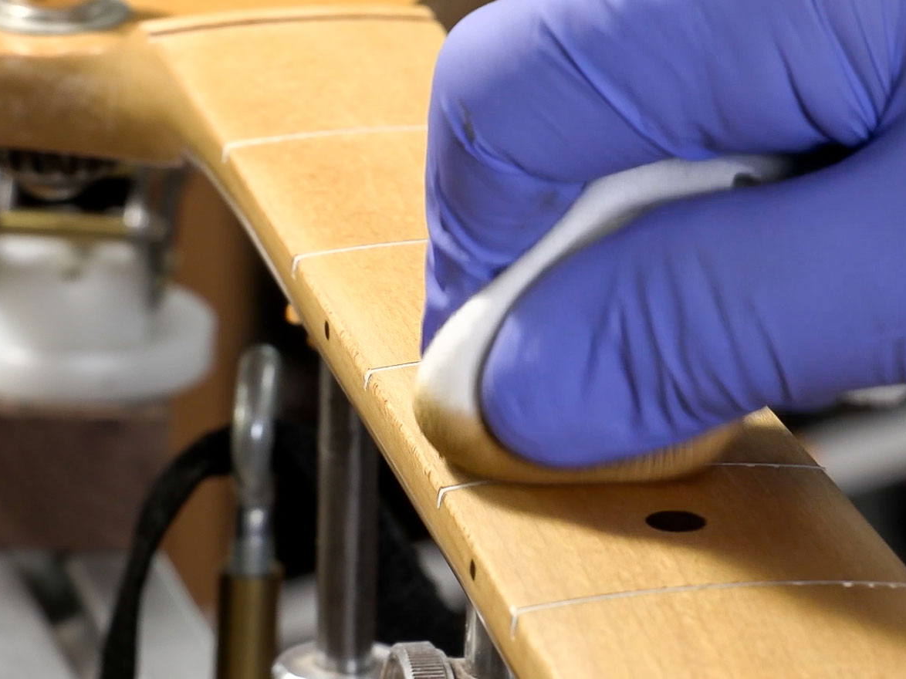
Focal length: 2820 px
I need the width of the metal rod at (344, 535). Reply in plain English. About 0.007 m, judging by the image.
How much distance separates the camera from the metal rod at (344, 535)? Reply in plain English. Estimated at 0.373 m.
